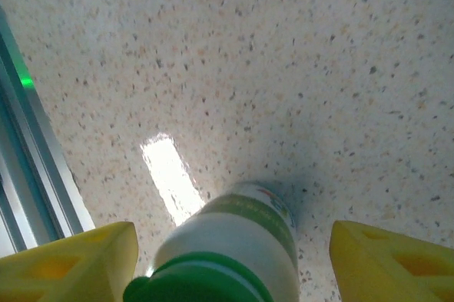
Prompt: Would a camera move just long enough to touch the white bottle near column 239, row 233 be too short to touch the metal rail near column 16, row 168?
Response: Yes

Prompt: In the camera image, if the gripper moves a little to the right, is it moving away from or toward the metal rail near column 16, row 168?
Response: Away from

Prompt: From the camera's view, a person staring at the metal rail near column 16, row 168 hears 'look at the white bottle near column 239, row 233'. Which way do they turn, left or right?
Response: Right

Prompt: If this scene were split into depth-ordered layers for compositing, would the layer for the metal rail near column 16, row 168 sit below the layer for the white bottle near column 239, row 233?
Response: Yes

